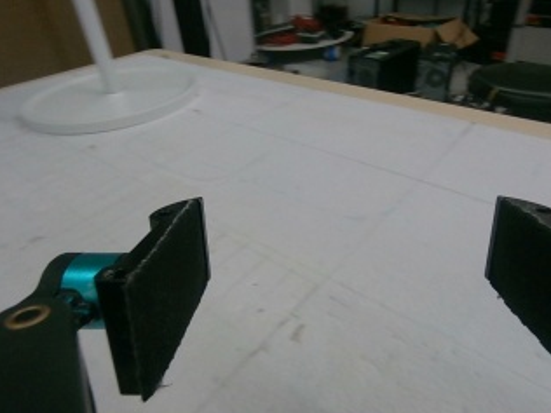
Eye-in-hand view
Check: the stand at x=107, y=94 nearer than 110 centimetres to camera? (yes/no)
Yes

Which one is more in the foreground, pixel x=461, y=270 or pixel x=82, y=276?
Pixel x=82, y=276

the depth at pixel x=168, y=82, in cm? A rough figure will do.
51 centimetres

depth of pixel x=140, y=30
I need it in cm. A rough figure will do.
175 centimetres

